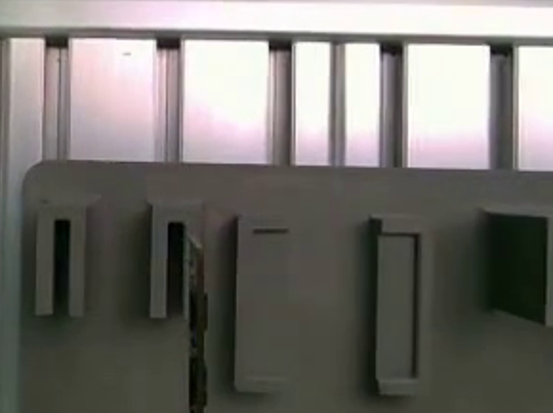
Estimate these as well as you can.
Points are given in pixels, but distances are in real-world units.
The segment joining pixel (189, 42) and pixel (458, 78) has a length of 4 inches.
The depth at pixel (546, 246) is 9 inches.
Pixel (96, 101) sits 10 inches from the camera.
The distance between the lens and pixel (224, 202) is 10 inches.
